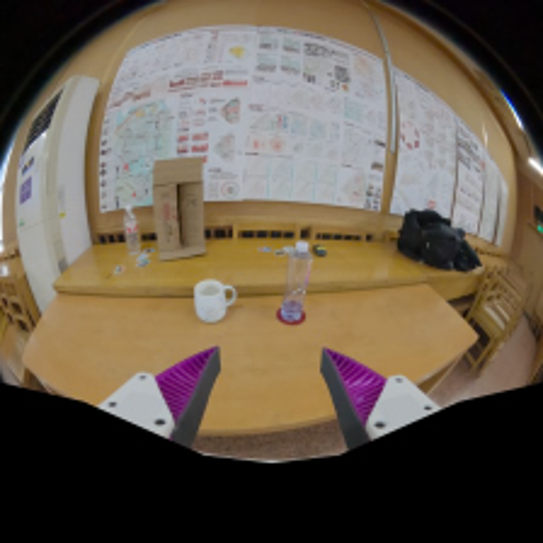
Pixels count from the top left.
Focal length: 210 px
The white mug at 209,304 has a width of 0.093m.
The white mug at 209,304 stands 0.097m high.
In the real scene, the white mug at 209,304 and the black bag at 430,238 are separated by 1.113m, point to point.
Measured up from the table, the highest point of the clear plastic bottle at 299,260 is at 0.230m.
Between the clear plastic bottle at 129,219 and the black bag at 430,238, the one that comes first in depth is the clear plastic bottle.
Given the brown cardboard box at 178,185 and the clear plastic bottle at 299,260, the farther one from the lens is the brown cardboard box.
